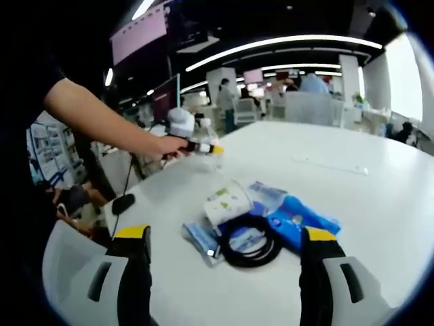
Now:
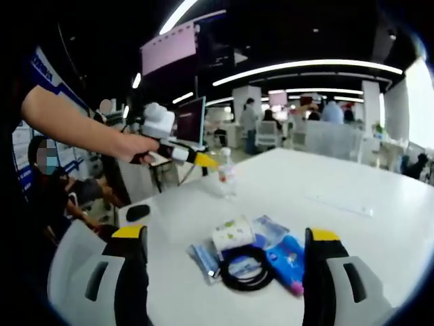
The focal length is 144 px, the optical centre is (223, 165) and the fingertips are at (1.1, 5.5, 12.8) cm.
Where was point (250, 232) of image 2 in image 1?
[246, 198]
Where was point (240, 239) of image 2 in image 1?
[236, 208]
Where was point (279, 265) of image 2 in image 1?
[285, 231]
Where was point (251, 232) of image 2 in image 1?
[247, 197]
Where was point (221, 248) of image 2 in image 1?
[217, 222]
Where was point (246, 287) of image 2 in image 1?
[253, 262]
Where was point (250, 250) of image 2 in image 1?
[250, 220]
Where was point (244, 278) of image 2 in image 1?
[249, 252]
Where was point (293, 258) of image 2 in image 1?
[299, 220]
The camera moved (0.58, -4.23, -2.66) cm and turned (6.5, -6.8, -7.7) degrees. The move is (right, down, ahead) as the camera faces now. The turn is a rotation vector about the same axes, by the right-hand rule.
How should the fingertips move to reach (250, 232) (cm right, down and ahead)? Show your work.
In image 1: (246, 198)
Lens distortion: too large to triangulate
Depth by eye ≈ 26.5 cm
Right of the camera ≈ 5.4 cm
Down from the camera ≈ 13.5 cm
From the fingertips = (right, down, depth) − fingertips = (5.4, 13.5, 26.5) − (1.1, 5.5, 12.8) = (4.3, 8.0, 13.7) cm
Would the fingertips close on that exact spot? no
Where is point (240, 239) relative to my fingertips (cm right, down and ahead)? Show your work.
In image 1: (236, 208)
Lens distortion: too large to triangulate
Depth by eye ≈ 26.1 cm
Right of the camera ≈ 3.3 cm
Down from the camera ≈ 14.8 cm
From the fingertips = (right, down, depth) − fingertips = (3.3, 14.8, 26.1) − (1.1, 5.5, 12.8) = (2.2, 9.3, 13.3) cm
Would the fingertips close on that exact spot? no
